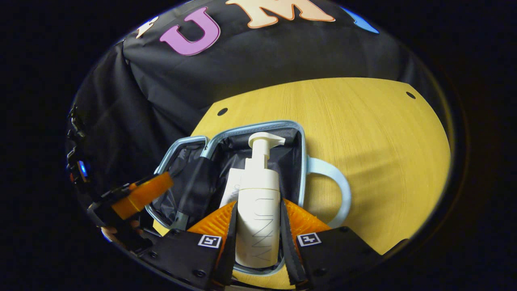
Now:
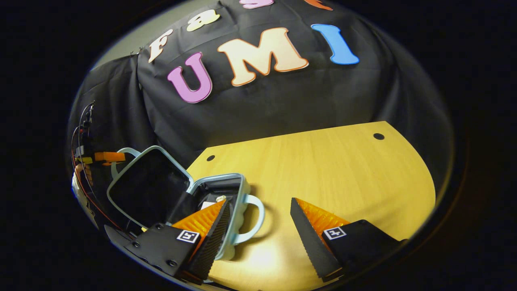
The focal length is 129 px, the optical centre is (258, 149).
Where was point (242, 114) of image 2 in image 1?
[261, 58]
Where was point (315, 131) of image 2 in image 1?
[346, 81]
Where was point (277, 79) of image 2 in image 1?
[303, 26]
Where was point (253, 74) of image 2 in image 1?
[274, 18]
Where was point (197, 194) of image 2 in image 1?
[217, 157]
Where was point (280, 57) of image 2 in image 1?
[305, 9]
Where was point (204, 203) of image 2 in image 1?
[230, 170]
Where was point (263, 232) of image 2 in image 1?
[333, 202]
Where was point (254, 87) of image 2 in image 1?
[276, 29]
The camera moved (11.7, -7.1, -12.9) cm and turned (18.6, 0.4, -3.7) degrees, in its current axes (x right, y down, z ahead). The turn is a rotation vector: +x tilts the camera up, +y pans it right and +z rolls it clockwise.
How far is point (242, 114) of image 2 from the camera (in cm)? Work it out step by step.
Match in image 1: (261, 58)
Lens distortion: too large to triangulate
Depth by eye ≈ 67.2 cm
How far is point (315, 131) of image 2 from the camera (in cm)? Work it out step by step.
Match in image 1: (346, 81)
Lens distortion: too large to triangulate
Depth by eye ≈ 61.9 cm
